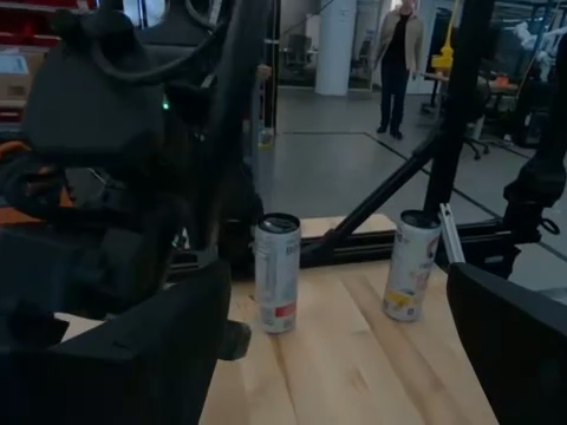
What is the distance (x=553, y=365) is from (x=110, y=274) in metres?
0.182

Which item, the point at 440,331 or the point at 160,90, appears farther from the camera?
the point at 440,331

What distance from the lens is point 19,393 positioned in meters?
0.038

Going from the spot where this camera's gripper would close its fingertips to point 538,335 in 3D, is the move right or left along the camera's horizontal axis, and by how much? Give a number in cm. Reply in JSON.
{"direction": "right", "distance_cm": 3.0}

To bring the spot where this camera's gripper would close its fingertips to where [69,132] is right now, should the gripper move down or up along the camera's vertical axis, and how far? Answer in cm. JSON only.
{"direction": "up", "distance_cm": 5.5}

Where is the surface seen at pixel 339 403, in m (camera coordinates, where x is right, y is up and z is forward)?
(0.063, -0.215, 0.423)

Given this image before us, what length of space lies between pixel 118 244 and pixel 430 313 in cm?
50.0

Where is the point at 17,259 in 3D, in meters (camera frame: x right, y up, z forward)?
(-0.129, -0.023, 0.195)

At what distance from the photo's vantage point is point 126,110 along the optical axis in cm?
17.8

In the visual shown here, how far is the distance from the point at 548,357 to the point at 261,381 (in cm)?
42.6

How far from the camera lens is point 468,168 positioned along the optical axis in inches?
155.41

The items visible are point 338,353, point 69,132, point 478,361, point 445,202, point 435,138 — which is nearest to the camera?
point 478,361

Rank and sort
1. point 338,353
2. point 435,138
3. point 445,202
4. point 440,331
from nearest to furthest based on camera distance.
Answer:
point 338,353
point 440,331
point 435,138
point 445,202

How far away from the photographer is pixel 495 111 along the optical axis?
16.153 ft

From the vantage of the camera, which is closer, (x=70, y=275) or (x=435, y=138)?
(x=70, y=275)

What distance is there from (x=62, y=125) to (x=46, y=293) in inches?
3.16

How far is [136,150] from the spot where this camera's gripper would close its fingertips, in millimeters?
119

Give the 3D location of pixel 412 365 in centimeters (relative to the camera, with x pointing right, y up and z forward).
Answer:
(16.5, -19.6, 47.3)

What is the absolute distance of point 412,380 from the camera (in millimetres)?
450

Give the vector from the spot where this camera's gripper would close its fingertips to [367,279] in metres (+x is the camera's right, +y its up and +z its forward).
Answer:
(0.126, -0.094, 0.536)

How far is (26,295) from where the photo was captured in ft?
0.642

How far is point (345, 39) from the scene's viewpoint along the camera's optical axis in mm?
5589

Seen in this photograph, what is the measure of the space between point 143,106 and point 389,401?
405 millimetres

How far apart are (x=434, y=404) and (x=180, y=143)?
40.2 centimetres

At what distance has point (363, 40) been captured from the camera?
5.861 m

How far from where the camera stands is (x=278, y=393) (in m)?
0.434

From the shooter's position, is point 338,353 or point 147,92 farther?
point 338,353
